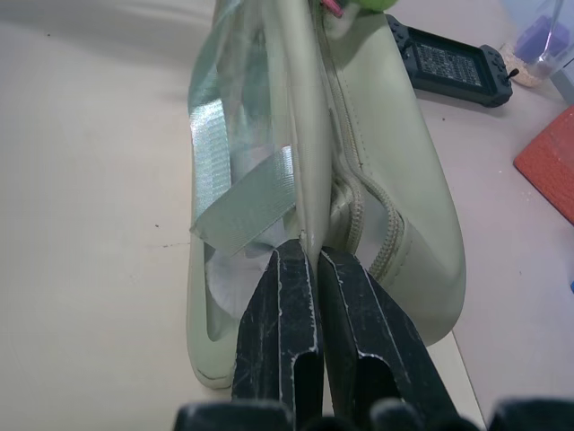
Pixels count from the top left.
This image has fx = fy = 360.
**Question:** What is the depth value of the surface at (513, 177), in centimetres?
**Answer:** roughly 42.3 centimetres

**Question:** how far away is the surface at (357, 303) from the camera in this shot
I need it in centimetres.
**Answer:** roughly 6.8 centimetres

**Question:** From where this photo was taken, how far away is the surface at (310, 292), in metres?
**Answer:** roughly 0.070 metres

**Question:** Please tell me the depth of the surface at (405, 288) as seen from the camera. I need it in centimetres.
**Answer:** roughly 10.7 centimetres

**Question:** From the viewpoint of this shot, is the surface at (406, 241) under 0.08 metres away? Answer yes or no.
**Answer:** no

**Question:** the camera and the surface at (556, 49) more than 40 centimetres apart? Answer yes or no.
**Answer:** yes

